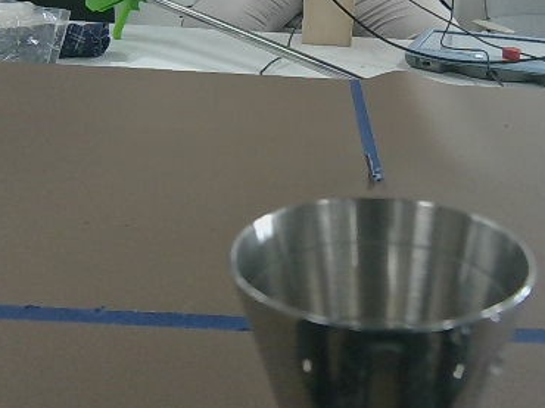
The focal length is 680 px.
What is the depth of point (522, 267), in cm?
21.4
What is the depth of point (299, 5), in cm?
162.0
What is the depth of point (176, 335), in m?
0.289
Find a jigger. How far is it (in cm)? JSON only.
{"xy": [394, 349], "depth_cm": 15.9}
